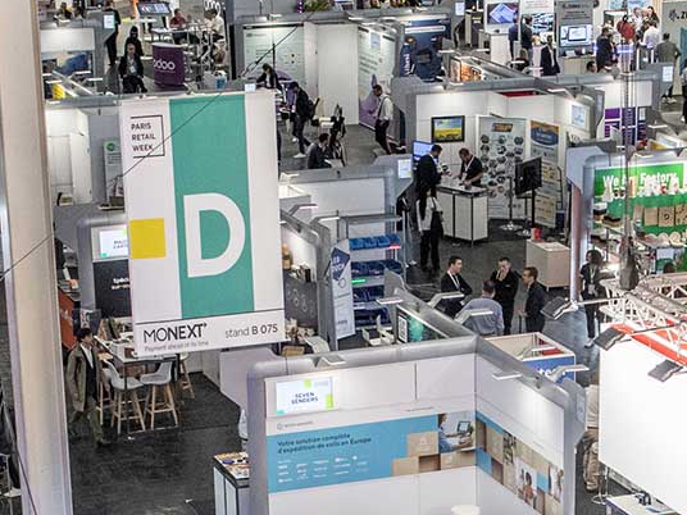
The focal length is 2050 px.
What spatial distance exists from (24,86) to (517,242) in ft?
35.4

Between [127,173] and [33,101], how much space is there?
730 millimetres

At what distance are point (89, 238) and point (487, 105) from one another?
6.61 metres

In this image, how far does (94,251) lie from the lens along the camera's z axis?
1623 cm

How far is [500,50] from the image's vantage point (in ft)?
89.6

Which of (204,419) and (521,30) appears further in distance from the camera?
(521,30)

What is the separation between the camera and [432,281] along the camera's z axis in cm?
1928

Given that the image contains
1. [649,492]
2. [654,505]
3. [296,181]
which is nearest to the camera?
[649,492]

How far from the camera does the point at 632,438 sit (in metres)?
8.37

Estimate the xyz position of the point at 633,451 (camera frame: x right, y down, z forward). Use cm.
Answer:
(119, 80, 837)

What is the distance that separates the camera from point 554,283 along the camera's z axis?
60.6 ft

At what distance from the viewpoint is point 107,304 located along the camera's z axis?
55.4ft

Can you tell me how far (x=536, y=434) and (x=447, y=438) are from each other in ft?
3.15

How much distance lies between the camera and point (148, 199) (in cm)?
1106

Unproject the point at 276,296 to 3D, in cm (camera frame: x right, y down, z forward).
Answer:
(-37, 22, 1161)

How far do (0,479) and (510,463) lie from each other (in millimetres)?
3071

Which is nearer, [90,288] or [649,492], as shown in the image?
[649,492]

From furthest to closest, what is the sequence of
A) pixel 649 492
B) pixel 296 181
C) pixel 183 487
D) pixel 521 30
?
pixel 521 30 > pixel 296 181 > pixel 183 487 > pixel 649 492

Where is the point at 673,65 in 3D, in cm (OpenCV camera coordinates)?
(447, -260, 2756)

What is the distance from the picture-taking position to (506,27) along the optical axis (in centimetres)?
2731

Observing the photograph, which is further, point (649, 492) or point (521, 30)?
point (521, 30)

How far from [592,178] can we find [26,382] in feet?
26.1

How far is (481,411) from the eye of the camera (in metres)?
12.7
